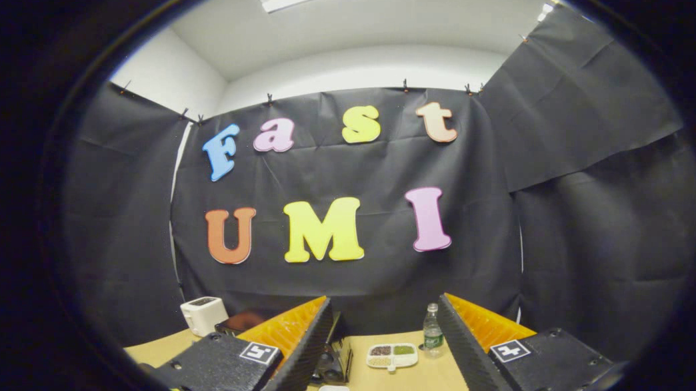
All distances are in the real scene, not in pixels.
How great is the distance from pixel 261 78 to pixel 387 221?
1.567 m

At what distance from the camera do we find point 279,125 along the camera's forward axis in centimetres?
111.8

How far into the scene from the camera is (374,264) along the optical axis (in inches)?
33.96

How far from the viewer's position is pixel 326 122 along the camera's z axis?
1.083 m

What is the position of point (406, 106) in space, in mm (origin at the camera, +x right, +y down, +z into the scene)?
(302, -566, 1067)

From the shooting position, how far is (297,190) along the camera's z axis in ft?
3.310

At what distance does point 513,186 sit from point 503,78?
64.5 cm

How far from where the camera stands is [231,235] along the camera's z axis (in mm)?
926

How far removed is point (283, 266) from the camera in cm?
88.8

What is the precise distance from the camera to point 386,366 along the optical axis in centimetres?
41.4

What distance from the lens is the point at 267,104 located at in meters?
1.173

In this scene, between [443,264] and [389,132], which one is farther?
[389,132]

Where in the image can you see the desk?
(407, 386)

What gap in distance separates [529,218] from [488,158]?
388 mm

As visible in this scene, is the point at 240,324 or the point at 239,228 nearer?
the point at 240,324

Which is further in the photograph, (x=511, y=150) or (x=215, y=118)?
(x=215, y=118)

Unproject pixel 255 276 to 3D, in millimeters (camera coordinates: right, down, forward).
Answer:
(-437, 403, 855)

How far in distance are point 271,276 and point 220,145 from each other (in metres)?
0.868
